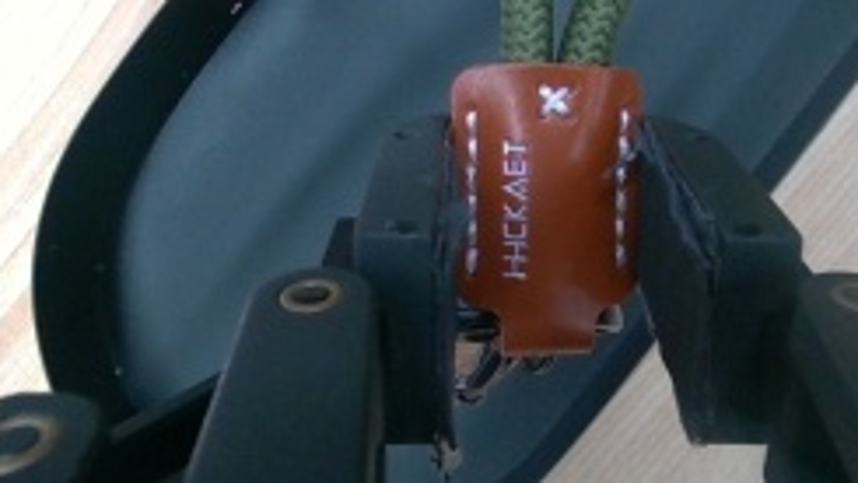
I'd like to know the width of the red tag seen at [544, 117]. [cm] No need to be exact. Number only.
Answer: 2
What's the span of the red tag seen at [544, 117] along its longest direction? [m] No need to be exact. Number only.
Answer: 0.04
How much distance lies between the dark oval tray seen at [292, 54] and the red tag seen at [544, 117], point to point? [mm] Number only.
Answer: 154
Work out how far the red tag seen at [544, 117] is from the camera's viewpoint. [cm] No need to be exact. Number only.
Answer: 9
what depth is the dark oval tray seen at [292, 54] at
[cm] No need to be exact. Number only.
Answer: 23
